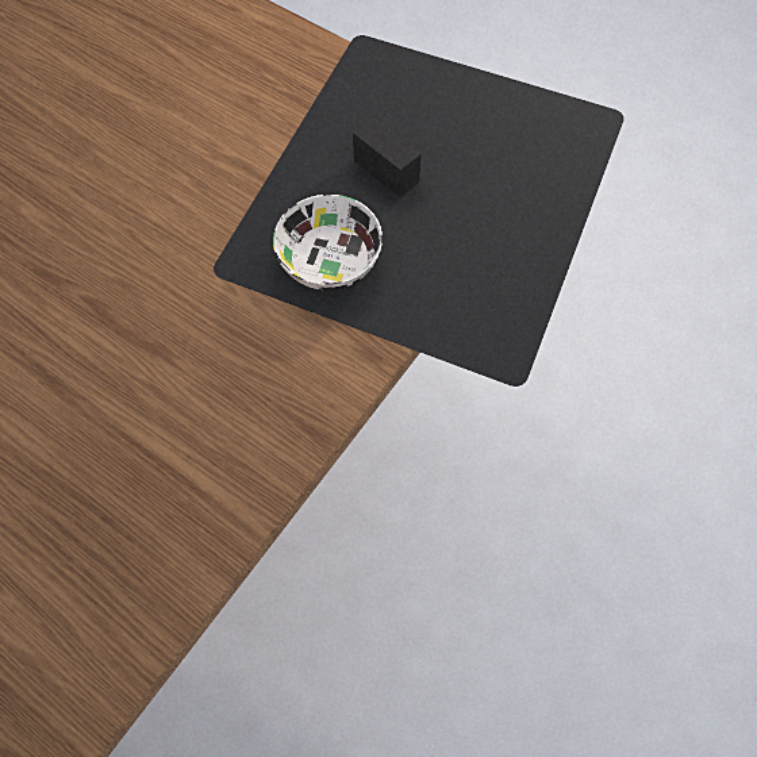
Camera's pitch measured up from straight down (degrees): 25 degrees
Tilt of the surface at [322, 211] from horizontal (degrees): 64 degrees
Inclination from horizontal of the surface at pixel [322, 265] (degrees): 0 degrees
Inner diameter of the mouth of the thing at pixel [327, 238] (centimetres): 11.9 centimetres
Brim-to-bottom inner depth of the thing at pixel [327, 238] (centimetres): 3.5 centimetres
